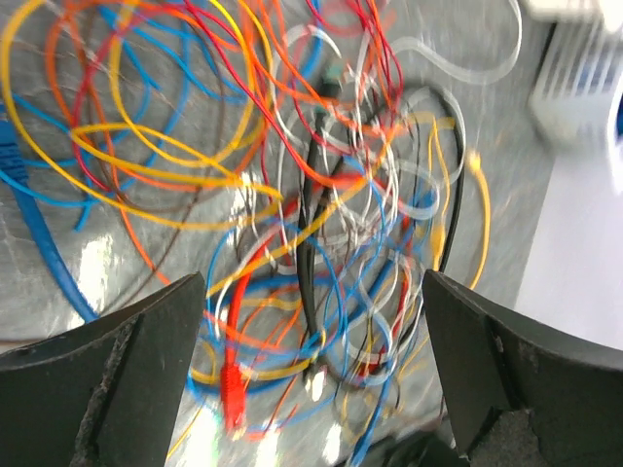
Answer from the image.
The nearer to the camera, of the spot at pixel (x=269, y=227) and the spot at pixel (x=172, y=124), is the spot at pixel (x=172, y=124).
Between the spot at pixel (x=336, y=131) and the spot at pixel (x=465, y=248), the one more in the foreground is the spot at pixel (x=336, y=131).
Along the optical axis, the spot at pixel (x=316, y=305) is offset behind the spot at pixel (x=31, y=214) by 14.1 cm.
